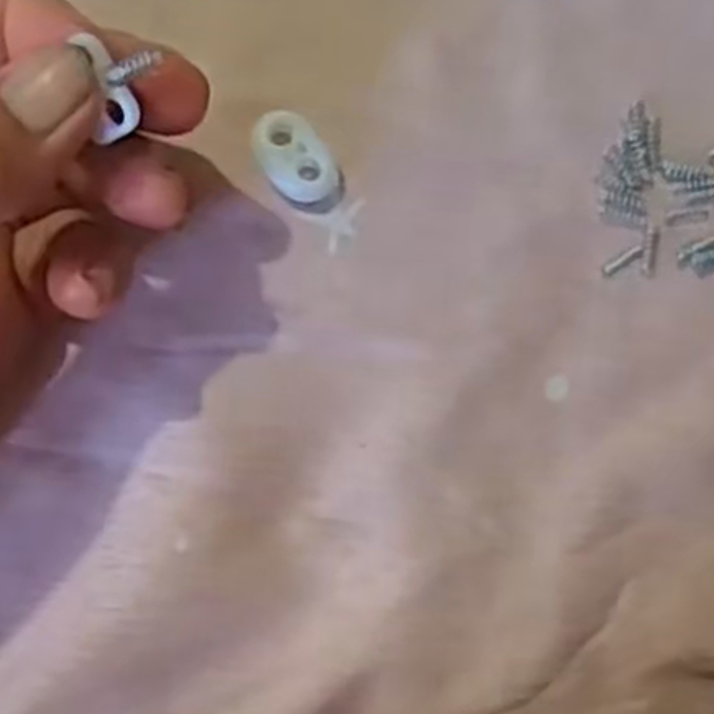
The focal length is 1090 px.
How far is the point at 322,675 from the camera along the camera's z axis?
23.6cm

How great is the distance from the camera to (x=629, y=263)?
25.8 centimetres

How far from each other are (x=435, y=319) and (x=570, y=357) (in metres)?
0.033

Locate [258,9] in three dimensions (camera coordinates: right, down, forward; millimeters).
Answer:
(-23, -82, 259)

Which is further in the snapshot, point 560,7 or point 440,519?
point 560,7

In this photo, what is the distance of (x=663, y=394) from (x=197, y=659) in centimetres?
12.2

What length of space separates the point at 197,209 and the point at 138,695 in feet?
0.354

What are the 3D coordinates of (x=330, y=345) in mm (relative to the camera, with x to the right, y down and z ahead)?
(-6, -3, 249)

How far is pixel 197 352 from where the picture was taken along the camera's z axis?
247 millimetres

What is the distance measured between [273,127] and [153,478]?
3.29 inches

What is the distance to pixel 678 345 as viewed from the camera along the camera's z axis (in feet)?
0.840

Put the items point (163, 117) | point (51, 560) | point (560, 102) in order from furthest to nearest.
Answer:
point (560, 102)
point (51, 560)
point (163, 117)

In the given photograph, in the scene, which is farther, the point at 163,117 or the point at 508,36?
the point at 508,36

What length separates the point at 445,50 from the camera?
0.262m

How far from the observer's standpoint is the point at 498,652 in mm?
237

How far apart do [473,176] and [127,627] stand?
0.128m

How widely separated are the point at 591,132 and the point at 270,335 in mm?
91

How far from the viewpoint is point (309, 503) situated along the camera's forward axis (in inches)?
9.51

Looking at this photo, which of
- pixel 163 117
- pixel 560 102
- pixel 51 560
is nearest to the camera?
pixel 163 117

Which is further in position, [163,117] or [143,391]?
[143,391]

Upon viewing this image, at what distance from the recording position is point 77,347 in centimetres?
24.5

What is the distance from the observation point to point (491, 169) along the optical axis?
0.258 metres

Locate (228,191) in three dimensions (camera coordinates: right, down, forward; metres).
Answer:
(-0.029, -0.038, 0.252)
